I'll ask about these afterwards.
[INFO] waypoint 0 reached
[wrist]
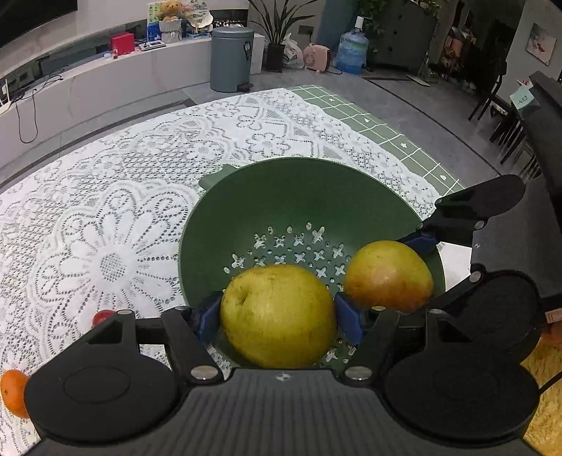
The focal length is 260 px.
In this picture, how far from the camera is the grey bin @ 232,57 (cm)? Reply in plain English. 121.7 cm.
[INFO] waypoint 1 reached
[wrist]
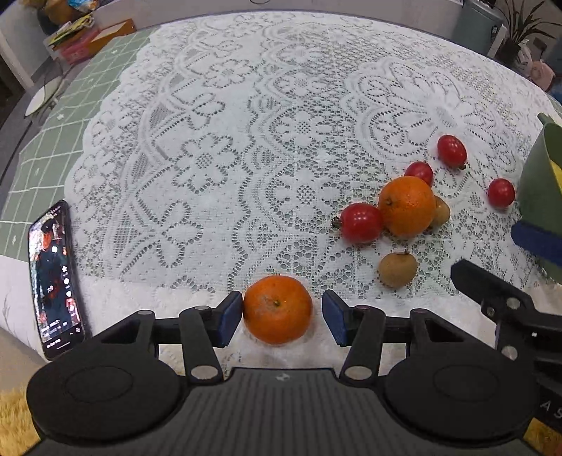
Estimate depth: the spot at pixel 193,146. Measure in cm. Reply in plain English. 23.3 cm, roughly.
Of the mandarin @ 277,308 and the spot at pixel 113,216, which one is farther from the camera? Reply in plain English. My answer is the spot at pixel 113,216.
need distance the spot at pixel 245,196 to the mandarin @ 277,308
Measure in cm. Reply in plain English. It's about 10.6 cm.
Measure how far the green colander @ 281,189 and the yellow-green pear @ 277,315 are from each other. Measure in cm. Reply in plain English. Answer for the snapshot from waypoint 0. My estimate is 15.0 cm.
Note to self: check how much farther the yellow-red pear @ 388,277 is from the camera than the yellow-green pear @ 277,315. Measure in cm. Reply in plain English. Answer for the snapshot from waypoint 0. That's about 4.5 cm.
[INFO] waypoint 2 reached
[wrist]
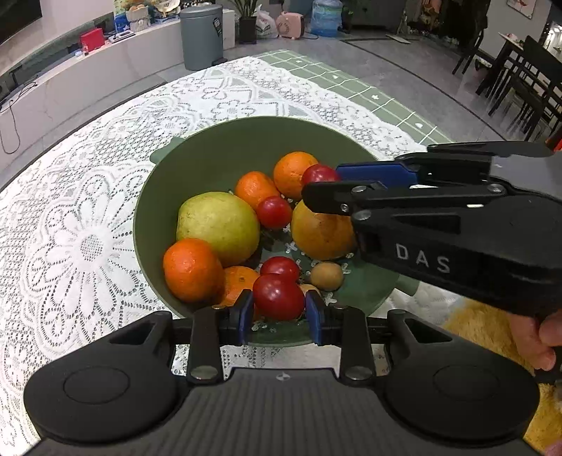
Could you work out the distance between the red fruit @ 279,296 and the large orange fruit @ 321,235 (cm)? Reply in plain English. Estimated: 7.3 cm.
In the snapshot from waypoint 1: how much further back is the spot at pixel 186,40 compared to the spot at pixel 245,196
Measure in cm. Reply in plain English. By about 11.0 cm.
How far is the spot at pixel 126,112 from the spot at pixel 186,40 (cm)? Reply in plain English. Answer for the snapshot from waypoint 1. It's about 18.3 cm.
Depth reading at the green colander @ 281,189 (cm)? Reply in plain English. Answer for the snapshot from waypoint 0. Looks like 24.2 cm.
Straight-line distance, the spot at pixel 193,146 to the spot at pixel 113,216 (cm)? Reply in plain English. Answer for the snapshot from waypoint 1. Best guess: 10.2 cm.
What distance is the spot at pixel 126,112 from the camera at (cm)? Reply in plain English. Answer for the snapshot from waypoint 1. Approximately 25.8 cm.
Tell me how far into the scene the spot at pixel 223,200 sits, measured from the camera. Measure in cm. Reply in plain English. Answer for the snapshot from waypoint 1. Estimated at 21.1 cm.
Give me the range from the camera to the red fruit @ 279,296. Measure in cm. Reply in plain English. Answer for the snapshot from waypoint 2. The red fruit @ 279,296 sits about 14.5 cm away.
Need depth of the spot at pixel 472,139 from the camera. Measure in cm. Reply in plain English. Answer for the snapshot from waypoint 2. Close to 119.7 cm.
